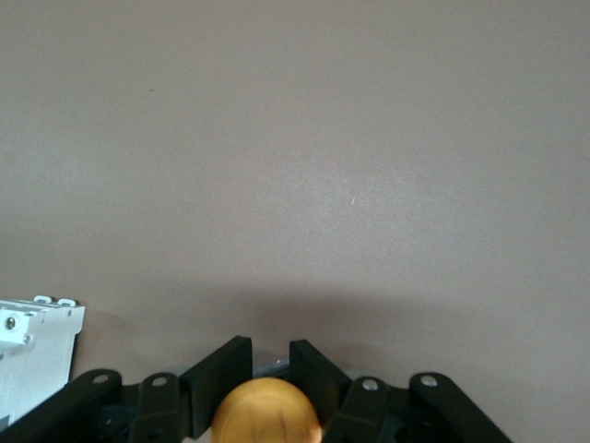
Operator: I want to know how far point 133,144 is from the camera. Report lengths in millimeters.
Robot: 237mm.
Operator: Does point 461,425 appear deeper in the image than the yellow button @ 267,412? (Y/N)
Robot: N.
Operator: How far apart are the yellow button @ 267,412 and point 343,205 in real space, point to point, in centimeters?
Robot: Around 12.9cm, point to point.
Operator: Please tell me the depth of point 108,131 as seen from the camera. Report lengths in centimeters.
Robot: 24.0cm, roughly.
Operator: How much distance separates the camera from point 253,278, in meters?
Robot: 0.220m, roughly.
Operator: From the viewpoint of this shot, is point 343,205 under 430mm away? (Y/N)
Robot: Y.
